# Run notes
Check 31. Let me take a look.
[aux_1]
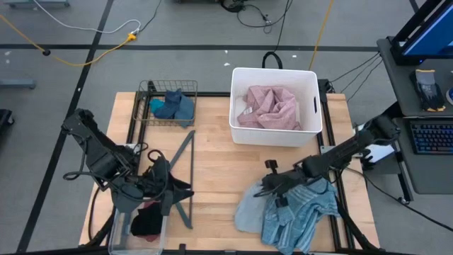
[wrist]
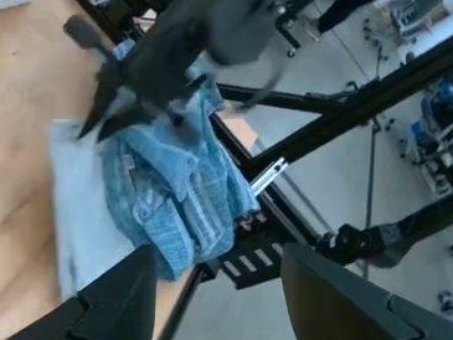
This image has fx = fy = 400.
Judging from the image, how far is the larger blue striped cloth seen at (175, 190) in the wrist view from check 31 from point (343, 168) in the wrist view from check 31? ~11.9 ft
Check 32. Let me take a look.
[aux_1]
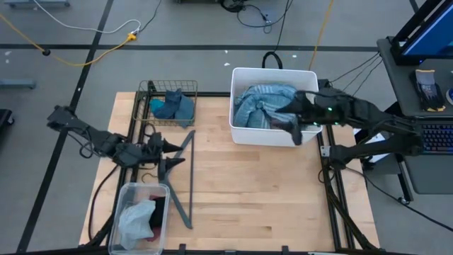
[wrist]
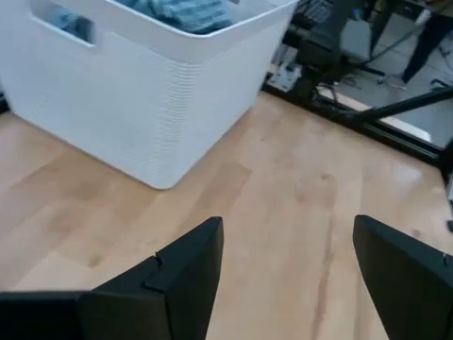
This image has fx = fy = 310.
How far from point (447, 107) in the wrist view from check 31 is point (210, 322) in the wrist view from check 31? ~16.9 ft
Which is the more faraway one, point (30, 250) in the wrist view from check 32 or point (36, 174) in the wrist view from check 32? Point (36, 174) in the wrist view from check 32
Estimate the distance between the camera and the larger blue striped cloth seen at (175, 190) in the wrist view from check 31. ~1.7 ft
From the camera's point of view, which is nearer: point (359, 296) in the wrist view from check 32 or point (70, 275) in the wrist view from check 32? Point (70, 275) in the wrist view from check 32
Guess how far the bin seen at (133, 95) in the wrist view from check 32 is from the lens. ~1.1 ft
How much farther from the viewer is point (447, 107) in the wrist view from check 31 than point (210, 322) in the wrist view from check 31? ~12.9 ft
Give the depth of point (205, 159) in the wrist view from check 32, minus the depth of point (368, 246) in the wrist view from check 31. -1.0 ft
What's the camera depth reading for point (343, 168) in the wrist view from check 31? ~13.0 ft
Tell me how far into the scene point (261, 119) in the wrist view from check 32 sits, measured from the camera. ~2.0 ft
